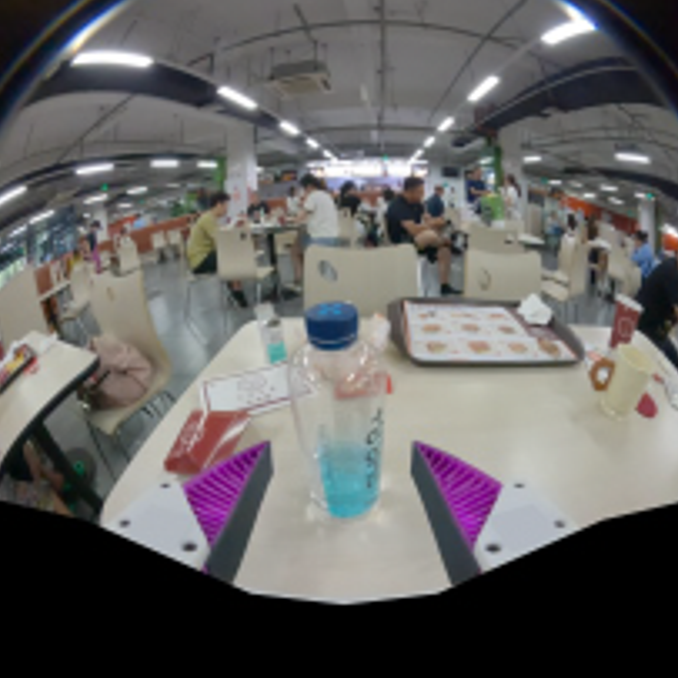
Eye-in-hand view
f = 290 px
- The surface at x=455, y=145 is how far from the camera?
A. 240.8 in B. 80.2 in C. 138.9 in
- A.
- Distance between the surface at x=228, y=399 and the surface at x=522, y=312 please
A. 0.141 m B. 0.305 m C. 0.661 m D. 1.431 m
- C.
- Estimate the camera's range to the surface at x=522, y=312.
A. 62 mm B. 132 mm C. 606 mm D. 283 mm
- C.
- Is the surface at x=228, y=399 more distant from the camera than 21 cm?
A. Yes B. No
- A.
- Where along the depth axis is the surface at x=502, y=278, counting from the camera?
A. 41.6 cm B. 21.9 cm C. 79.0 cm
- C.
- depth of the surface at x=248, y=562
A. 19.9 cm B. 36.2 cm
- A.
